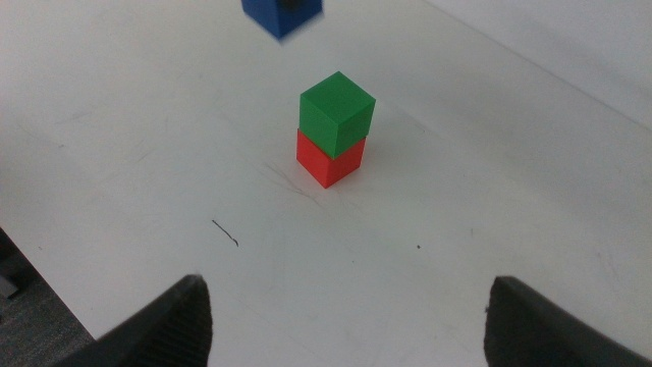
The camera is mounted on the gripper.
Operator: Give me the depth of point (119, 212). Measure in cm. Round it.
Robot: roughly 45 centimetres
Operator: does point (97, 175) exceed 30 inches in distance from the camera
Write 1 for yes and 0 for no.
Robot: 0
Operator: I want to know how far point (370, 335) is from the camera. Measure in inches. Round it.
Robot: roughly 16 inches
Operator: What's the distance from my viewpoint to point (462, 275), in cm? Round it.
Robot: roughly 44 centimetres
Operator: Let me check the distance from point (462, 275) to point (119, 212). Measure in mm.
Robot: roughly 335 millimetres
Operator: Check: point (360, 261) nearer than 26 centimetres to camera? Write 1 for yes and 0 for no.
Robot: 0
